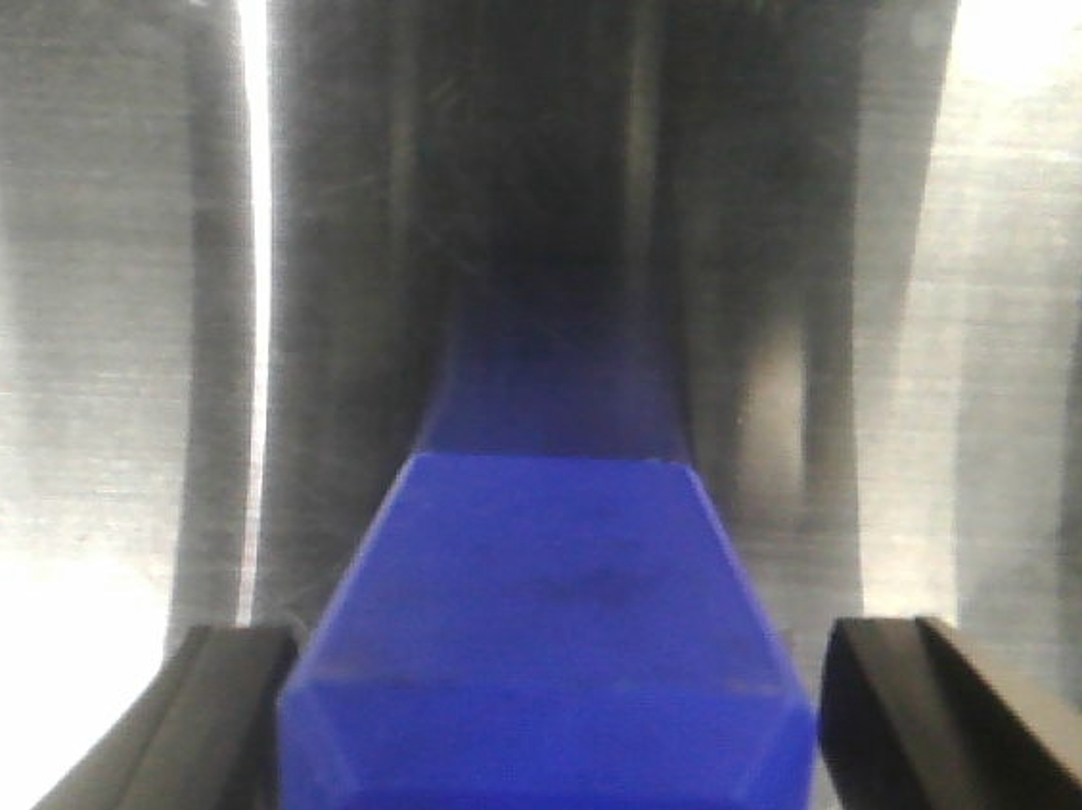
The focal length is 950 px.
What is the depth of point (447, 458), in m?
0.142
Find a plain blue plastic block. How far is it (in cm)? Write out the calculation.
Location: (548, 717)
Edge pixels: (288, 686), (799, 686)
Apparent size = 799 − 288 = 511 px
Physical size ≈ 4.2 cm
Depth = focal length × physical size / apparent size = 950 × 4.2 / 511 = 7.8 cm
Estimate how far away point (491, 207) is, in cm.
13.6
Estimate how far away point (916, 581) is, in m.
0.149
